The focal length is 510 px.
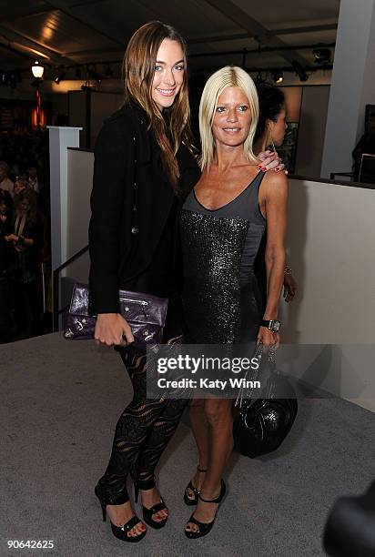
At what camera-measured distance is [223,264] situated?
1.52 meters

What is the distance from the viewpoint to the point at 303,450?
227 centimetres

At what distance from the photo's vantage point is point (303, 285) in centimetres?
288

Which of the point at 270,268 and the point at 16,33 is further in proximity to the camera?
the point at 16,33

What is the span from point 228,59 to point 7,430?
10.3m

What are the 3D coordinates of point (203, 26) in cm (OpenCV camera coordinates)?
(29, -459, 923)

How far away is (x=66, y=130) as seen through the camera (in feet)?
15.3

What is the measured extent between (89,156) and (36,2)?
7.23 meters

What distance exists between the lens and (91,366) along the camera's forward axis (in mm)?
2947

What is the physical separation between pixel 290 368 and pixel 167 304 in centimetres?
173

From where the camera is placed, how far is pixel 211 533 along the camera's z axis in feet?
5.72

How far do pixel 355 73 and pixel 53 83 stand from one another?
48.4ft

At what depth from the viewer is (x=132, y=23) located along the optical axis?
383 inches

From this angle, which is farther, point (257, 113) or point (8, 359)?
point (8, 359)

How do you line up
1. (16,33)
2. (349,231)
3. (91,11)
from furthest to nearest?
(16,33), (91,11), (349,231)

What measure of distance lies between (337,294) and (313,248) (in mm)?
280

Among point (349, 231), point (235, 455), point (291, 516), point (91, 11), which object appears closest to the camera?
point (291, 516)

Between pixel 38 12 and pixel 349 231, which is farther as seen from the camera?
pixel 38 12

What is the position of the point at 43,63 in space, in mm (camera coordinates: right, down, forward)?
(-4227, -6307, 14844)

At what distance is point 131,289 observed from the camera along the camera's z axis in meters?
1.48

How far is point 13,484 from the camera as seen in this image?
1910mm

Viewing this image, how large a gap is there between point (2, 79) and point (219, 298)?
49.3 ft

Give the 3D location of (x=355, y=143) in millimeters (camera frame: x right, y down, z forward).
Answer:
(1582, -1274, 4773)
